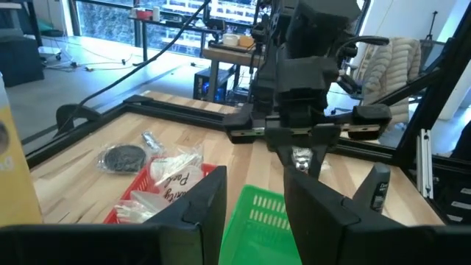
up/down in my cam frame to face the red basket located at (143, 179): Down
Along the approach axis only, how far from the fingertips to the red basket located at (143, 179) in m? 0.198 m
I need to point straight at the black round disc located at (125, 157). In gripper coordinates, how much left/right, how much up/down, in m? Left 0.223 m, then down 0.140 m
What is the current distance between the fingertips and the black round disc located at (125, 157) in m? 0.407 m
